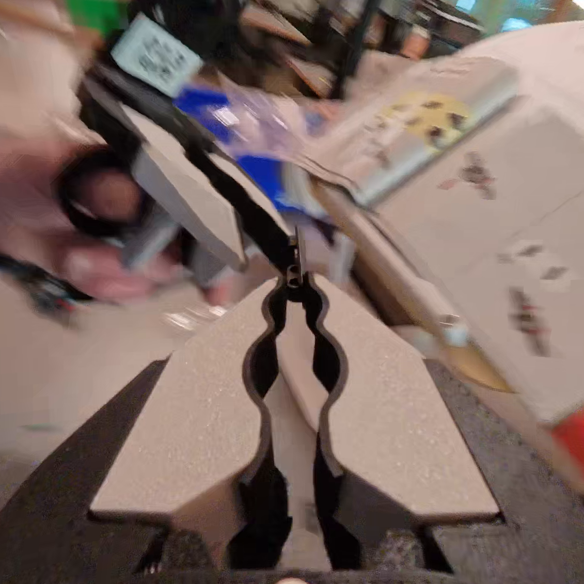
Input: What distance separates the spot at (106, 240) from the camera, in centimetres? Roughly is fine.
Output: about 23 cm
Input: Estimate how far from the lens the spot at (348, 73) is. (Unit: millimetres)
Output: about 1152 mm
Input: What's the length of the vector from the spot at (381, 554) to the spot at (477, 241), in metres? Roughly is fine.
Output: about 0.35 m
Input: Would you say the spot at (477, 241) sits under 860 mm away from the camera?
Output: yep
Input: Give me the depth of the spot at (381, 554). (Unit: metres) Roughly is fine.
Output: about 0.06 m
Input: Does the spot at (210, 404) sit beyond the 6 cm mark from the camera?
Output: yep
